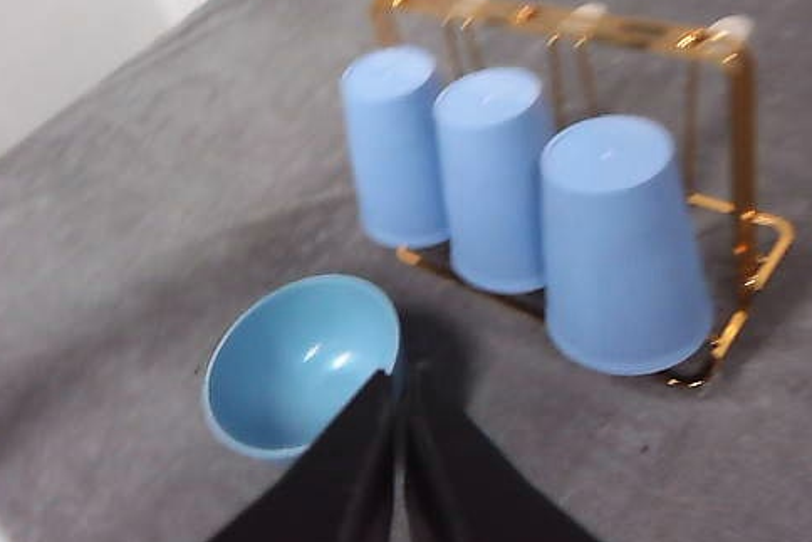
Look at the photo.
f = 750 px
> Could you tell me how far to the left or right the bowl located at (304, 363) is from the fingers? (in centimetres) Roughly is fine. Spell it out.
Left: six centimetres.
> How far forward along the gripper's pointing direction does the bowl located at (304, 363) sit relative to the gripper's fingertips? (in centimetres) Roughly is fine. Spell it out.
Thirty-one centimetres.
